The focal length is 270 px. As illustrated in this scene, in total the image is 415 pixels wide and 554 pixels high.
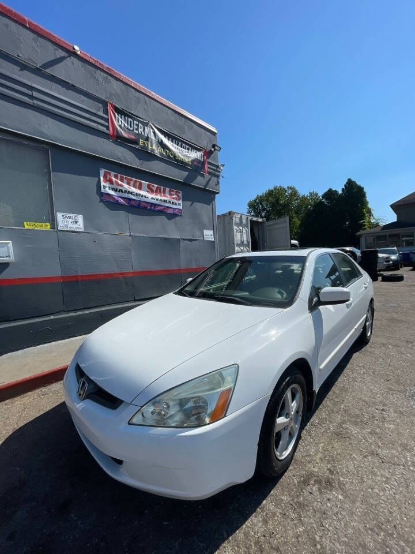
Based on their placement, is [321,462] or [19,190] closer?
[321,462]

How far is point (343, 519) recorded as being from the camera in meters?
1.56

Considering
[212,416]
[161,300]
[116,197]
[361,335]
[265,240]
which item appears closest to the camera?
[212,416]

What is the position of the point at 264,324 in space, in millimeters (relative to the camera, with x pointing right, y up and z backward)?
(406, -340, -1964)

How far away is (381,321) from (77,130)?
22.4ft

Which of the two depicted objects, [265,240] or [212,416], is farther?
[265,240]

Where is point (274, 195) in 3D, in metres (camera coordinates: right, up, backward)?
(11.53, 14.00, -47.16)

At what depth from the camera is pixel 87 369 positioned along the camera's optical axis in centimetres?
185

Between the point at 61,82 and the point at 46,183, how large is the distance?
5.81 ft

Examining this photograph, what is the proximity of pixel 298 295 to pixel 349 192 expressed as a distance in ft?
131

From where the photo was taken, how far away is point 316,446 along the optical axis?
213 cm

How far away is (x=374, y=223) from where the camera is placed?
42094 millimetres

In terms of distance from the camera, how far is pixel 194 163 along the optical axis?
7039 millimetres

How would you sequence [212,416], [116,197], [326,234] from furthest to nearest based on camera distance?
[326,234] > [116,197] > [212,416]

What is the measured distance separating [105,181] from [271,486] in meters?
5.27

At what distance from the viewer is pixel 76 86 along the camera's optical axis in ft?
15.9

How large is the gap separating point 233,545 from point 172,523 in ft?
1.16

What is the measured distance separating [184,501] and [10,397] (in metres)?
2.47

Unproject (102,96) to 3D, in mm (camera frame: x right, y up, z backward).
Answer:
(-2000, 3424, -5223)

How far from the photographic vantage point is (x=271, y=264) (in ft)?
9.62

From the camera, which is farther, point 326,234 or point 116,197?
point 326,234

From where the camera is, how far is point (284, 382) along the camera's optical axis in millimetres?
1784

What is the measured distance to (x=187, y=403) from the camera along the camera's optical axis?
4.76ft
